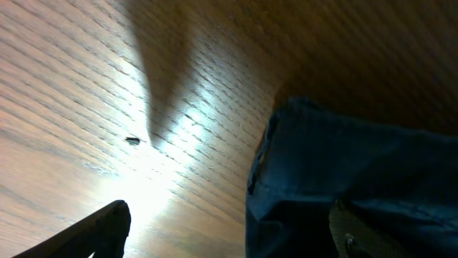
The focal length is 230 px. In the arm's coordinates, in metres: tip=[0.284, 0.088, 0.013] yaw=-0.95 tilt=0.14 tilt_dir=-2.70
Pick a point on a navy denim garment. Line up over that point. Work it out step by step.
Navy denim garment: pixel (331, 157)
Spot straight below the gripper: (230, 167)
Offset right in the picture ≈ 0.041 m
Offset up in the picture ≈ 0.020 m
Picture right, in the arm's axes = (cos(yaw), sin(yaw)) = (cos(-0.95), sin(-0.95)) = (0.582, -0.813)
Picture up, in the arm's axes = (-sin(yaw), cos(yaw)) = (0.813, 0.582)
Move = offset right × picture right + offset up × picture up = 0.041 × (0.582, -0.813) + 0.020 × (0.813, 0.582) = (0.040, -0.022) m
Target = tip + move = (0.284, 0.088) + (0.040, -0.022) = (0.324, 0.066) m
Distance to move = √(0.040² + (-0.022)²) = 0.046 m
Lined up before moving (within 0.02 m)? 0.046 ≥ 0.02, so no
